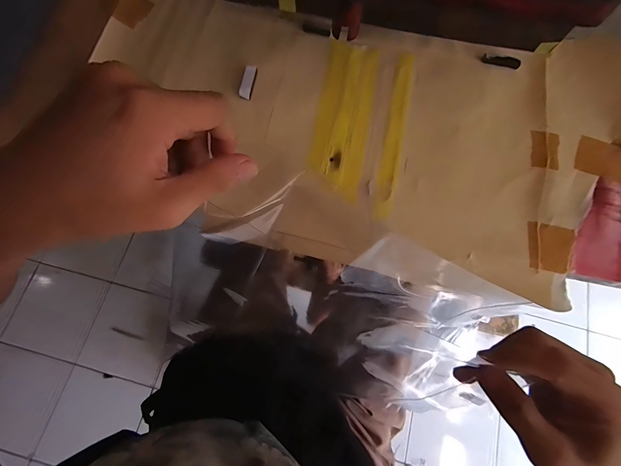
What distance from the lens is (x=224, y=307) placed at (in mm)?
542

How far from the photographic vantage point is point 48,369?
1.206 metres

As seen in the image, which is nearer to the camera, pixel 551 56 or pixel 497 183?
pixel 497 183

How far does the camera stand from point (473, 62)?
0.383 m

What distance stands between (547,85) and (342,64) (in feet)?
0.825

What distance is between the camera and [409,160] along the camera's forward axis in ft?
1.111

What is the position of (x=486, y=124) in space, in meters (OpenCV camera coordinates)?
(0.205, -0.126, 0.354)

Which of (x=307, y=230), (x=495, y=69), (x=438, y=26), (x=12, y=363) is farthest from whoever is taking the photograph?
(x=12, y=363)

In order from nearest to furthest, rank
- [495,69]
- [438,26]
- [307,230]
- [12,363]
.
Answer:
[307,230], [438,26], [495,69], [12,363]

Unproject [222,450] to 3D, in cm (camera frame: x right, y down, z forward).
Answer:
(-8.8, 21.6, 30.4)

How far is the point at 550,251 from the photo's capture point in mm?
313

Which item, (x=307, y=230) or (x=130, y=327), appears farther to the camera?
(x=130, y=327)

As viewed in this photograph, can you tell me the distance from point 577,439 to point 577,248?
0.203 metres

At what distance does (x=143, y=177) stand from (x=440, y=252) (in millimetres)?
274

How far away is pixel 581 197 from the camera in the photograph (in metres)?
0.331

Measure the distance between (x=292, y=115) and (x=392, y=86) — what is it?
12.7 centimetres

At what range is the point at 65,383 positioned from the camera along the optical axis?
1176mm

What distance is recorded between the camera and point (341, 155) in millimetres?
337

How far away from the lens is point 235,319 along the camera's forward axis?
53.1 cm

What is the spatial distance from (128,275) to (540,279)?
54.89 inches

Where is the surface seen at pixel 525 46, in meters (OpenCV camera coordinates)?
(0.249, -0.215, 0.352)

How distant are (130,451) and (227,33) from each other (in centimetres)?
46.7

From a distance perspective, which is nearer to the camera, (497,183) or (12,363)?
(497,183)
